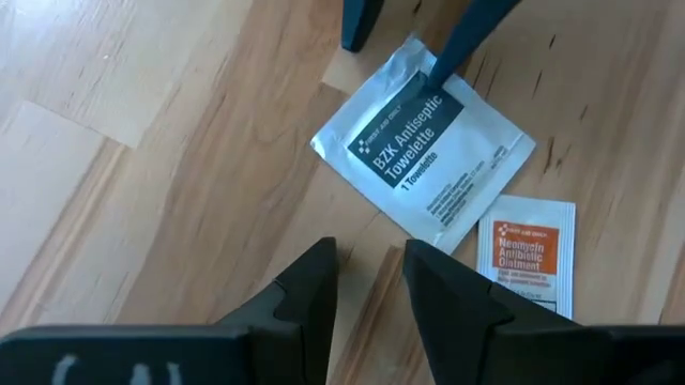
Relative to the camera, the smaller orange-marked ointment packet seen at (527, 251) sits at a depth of 107 mm.
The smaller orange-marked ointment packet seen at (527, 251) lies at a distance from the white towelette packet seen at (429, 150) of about 43 mm.
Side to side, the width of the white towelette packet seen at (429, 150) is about 56 mm.
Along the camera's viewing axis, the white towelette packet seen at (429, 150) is 110 mm out.
